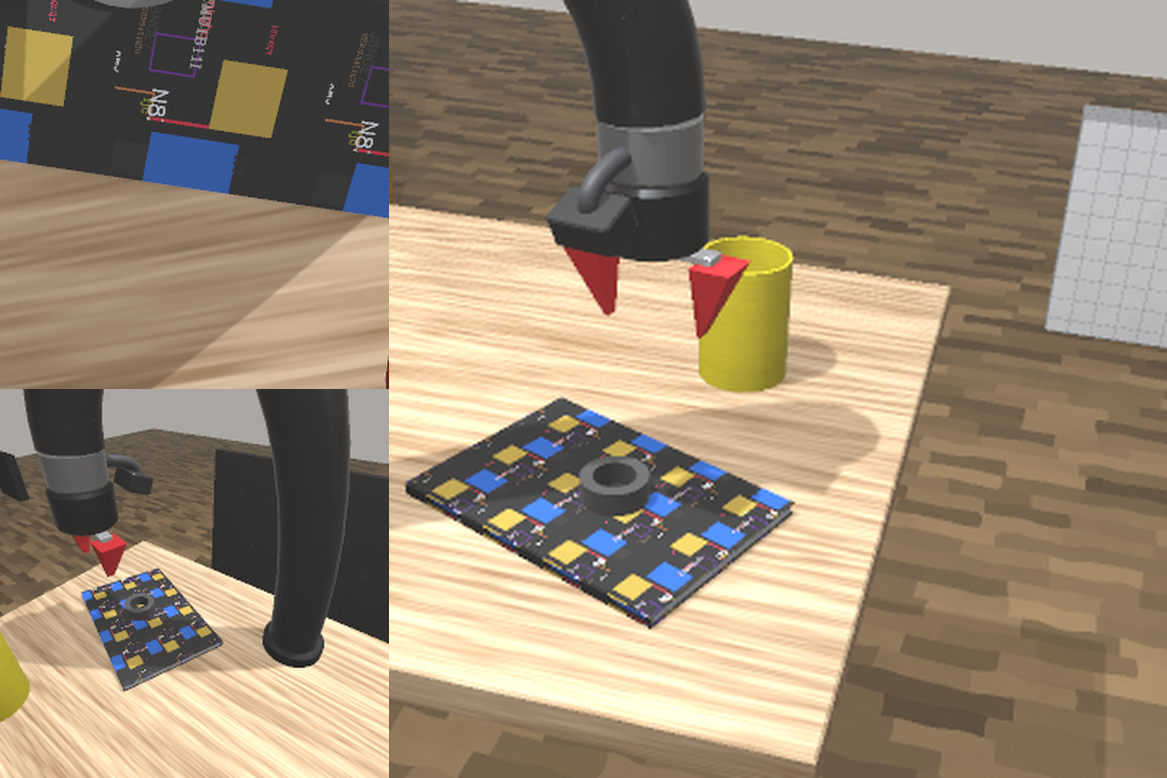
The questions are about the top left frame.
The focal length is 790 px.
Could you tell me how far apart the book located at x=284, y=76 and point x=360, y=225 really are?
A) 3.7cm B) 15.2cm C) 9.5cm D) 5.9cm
D
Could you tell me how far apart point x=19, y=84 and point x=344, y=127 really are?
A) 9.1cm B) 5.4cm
A
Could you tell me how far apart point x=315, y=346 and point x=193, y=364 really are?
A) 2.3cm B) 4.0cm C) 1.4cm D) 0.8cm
B
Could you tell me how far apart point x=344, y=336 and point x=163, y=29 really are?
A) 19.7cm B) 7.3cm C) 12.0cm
C
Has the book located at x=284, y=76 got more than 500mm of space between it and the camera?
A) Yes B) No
B
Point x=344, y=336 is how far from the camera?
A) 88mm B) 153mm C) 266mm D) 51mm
C
